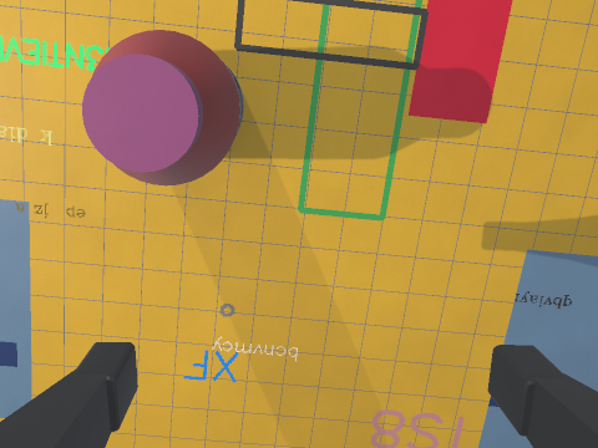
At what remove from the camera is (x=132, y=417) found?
27.3cm

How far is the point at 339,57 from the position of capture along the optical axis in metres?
0.234

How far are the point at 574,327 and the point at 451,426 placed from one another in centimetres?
8.6

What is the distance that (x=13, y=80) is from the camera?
0.731 ft

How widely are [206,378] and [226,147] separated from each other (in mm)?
157

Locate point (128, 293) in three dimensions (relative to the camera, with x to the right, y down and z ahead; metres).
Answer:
(-0.089, 0.036, 0.254)

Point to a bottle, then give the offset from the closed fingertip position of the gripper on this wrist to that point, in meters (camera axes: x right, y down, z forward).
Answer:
(162, 107), offset (-0.038, -0.065, 0.005)

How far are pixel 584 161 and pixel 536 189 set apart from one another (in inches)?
1.04

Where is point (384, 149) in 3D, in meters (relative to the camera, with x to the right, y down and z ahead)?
(0.041, -0.036, 0.247)

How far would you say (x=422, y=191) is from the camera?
254mm

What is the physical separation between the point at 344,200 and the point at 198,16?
111 mm

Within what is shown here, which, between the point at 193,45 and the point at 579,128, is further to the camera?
the point at 579,128

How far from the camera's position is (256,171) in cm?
24.4

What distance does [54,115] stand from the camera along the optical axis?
0.750 ft

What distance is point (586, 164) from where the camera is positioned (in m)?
0.258

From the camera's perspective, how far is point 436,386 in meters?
0.283

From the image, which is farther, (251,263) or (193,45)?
(251,263)
